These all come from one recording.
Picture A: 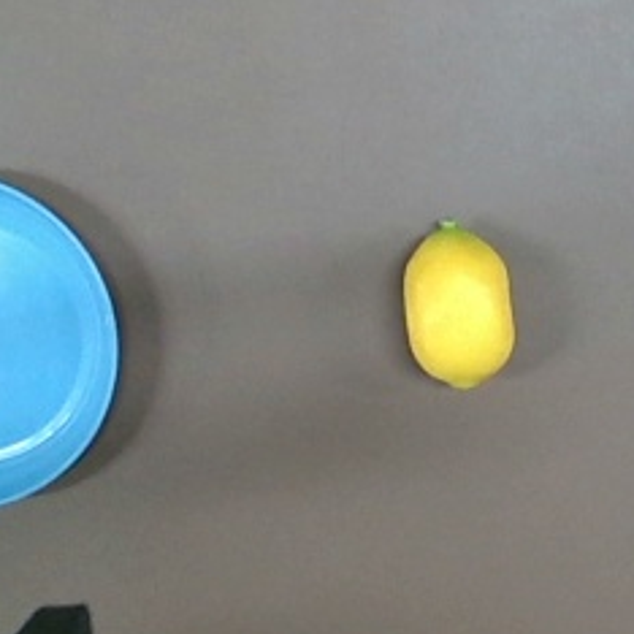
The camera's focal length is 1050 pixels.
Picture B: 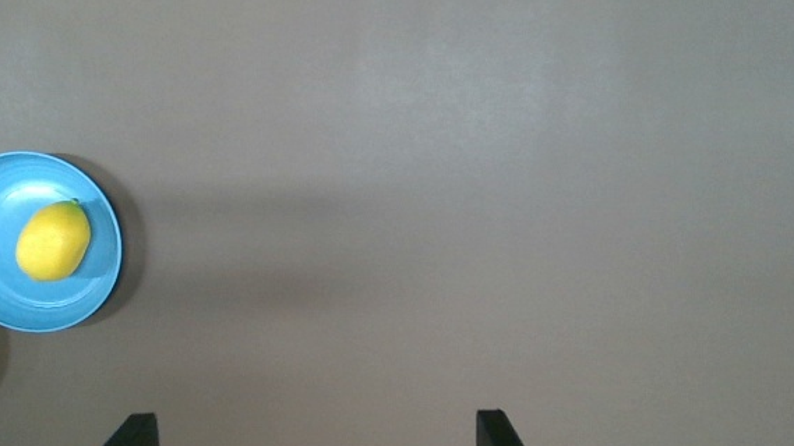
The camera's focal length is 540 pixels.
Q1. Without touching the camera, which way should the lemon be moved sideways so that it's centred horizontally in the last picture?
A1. Right.

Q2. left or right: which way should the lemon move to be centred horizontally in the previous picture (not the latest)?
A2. Left.

